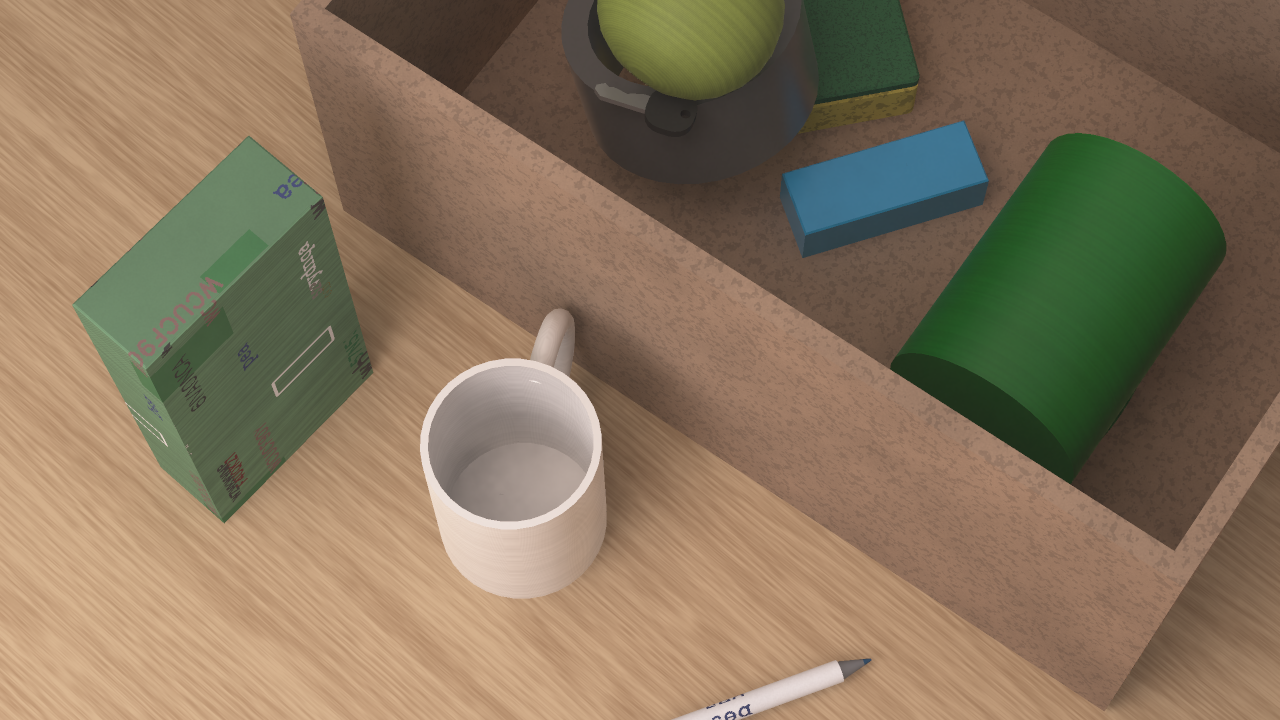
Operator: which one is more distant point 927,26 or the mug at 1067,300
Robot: point 927,26
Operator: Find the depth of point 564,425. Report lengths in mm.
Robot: 1030 mm
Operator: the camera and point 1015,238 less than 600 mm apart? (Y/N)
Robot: N
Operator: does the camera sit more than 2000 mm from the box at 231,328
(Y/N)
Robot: N
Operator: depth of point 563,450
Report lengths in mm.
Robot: 1060 mm
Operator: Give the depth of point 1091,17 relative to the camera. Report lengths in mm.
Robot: 1117 mm
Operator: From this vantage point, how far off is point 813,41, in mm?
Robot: 1098 mm
